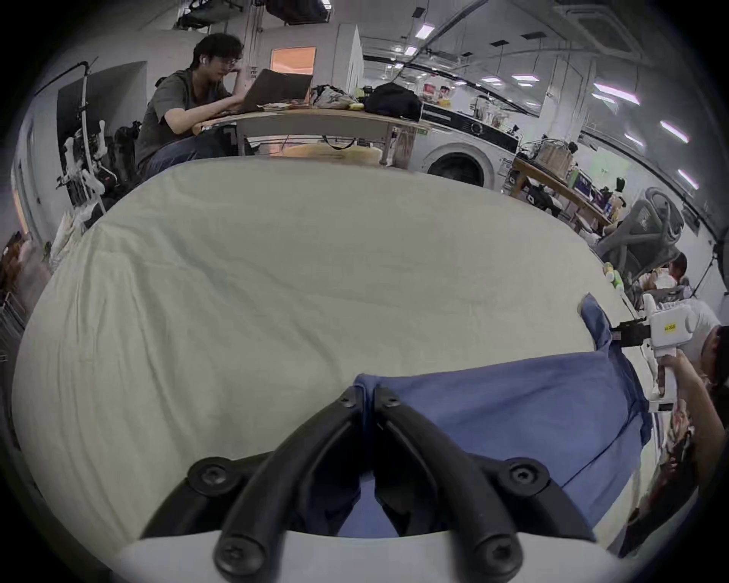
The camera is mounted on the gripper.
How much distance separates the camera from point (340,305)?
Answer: Around 22.6cm.
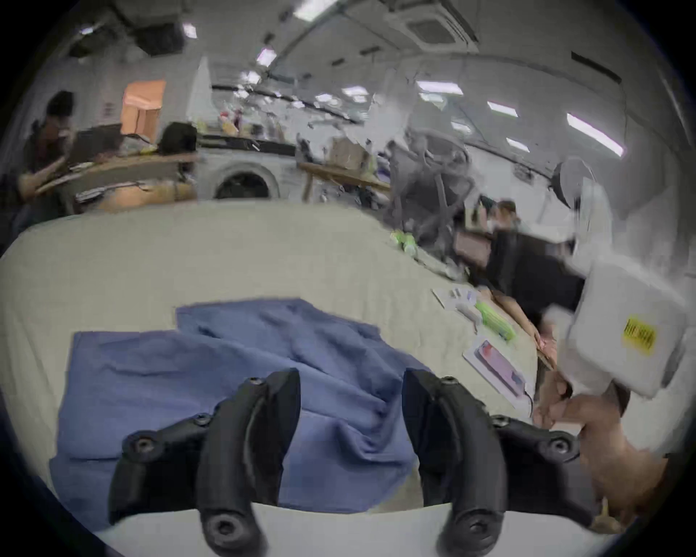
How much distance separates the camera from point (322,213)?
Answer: Around 89.6cm.
